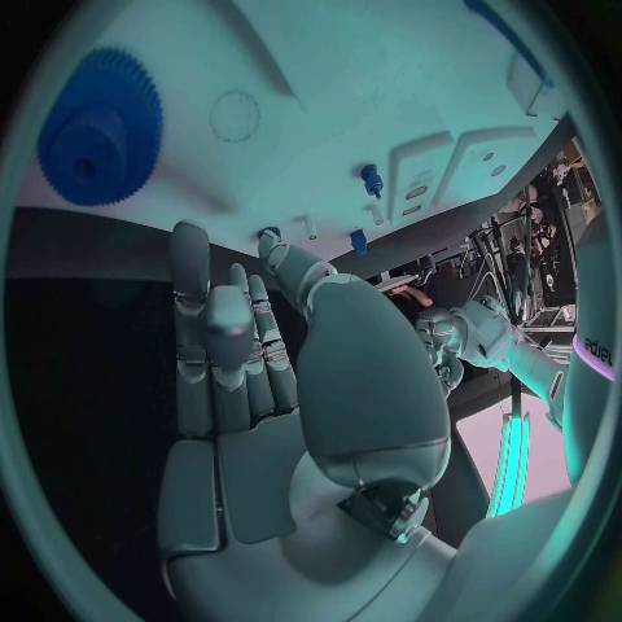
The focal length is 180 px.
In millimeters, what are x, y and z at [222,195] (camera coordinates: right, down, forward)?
(-55, -61, 99)

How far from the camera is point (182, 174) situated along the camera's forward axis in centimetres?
7.1

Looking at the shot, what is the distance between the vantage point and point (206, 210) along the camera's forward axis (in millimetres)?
105

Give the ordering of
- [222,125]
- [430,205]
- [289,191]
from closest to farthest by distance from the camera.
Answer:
1. [222,125]
2. [289,191]
3. [430,205]

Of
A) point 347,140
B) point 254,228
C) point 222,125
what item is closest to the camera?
point 222,125

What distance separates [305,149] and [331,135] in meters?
0.017

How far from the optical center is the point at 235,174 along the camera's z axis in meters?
0.088

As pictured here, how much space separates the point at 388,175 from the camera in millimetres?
125

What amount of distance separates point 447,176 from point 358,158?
0.111 meters

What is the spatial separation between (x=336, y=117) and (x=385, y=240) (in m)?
0.253

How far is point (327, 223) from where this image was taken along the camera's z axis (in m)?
0.182

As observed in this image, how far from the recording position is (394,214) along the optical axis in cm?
18.1

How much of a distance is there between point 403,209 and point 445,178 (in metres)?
0.057

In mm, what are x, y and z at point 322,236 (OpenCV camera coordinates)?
(20, -74, 208)

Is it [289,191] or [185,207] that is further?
[289,191]

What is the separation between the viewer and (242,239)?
0.513 ft

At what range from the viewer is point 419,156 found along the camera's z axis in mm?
96

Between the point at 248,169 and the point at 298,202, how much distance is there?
0.054 m

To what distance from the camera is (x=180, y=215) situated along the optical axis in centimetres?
9.7

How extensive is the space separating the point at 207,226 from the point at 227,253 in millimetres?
58

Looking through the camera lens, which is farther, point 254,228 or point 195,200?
point 254,228

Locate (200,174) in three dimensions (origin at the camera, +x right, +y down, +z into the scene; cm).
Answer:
(-6.0, -6.2, 7.7)

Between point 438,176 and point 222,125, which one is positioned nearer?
point 222,125
